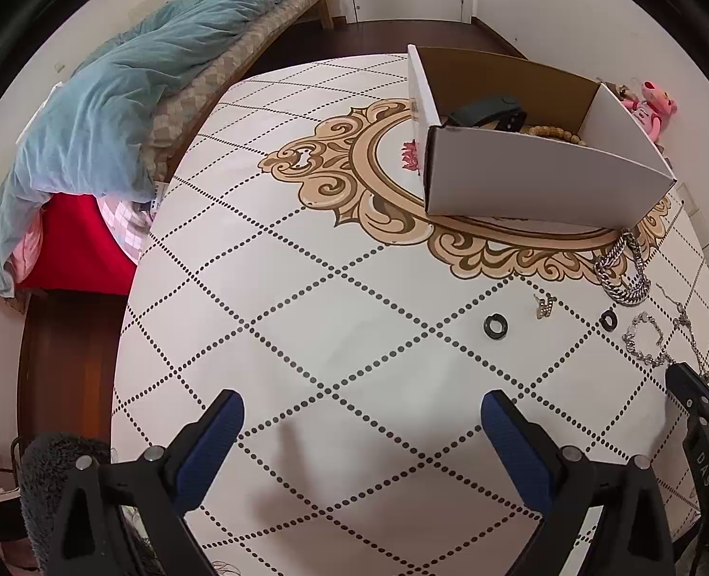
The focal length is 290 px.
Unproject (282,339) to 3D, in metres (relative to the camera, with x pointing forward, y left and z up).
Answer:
(0.159, 0.040, -0.029)

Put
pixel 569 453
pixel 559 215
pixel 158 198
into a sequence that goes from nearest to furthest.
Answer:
1. pixel 569 453
2. pixel 559 215
3. pixel 158 198

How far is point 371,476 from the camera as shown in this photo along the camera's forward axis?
0.12m

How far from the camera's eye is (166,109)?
1.096 feet

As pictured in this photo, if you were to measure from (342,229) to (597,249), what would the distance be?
0.18m

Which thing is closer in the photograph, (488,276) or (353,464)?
(353,464)

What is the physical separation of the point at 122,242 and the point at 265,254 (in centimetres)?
33.0

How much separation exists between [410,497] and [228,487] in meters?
0.10

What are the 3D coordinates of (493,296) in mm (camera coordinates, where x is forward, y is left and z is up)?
(152, -78, -4)

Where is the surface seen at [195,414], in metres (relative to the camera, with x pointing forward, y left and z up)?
(0.147, 0.099, -0.076)

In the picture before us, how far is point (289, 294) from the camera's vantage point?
17.0 cm

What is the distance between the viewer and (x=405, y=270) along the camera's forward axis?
0.543 feet

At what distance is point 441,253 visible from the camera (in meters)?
0.17

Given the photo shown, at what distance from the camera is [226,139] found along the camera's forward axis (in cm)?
25.1

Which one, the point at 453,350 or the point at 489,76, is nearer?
the point at 453,350

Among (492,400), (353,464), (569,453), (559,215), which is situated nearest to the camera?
(569,453)

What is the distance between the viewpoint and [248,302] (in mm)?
171

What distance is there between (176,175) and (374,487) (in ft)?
1.03

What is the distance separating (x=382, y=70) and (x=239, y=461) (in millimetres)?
389

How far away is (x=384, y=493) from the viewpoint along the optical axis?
4.69 inches

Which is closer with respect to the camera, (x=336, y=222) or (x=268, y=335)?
(x=268, y=335)

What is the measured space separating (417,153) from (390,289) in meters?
0.11

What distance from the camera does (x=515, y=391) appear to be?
0.426 feet
